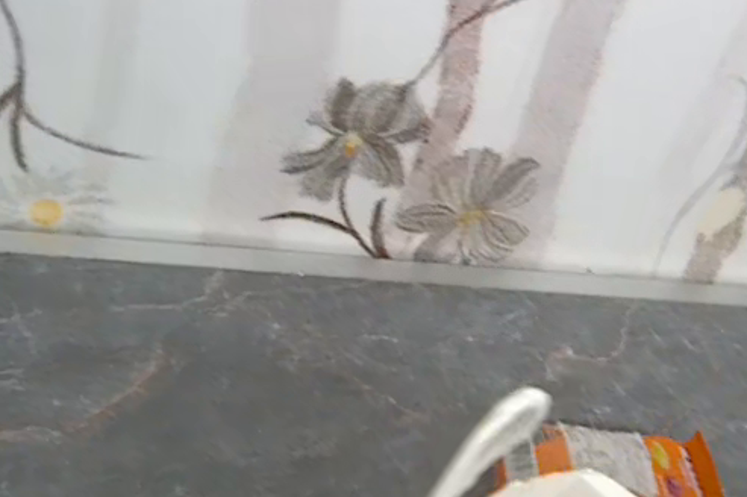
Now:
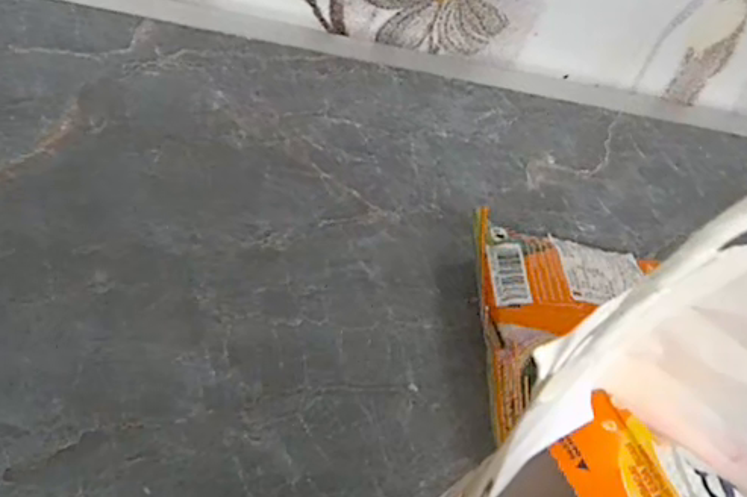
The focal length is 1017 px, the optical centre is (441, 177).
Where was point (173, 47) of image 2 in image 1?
[239, 291]
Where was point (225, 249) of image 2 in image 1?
[280, 459]
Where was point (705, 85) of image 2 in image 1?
[722, 264]
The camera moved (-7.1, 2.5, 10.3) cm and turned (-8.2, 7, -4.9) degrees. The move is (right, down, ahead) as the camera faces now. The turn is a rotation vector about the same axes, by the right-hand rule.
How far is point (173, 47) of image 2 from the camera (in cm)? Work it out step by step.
Match in image 1: (239, 291)
Lens distortion: small, but non-square pixels can throw off triangulation
Depth by eye ~ 52.6 cm
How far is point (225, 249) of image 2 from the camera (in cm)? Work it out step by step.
Match in image 1: (280, 459)
Lens distortion: small, but non-square pixels can throw off triangulation
Depth by eye ~ 46.8 cm
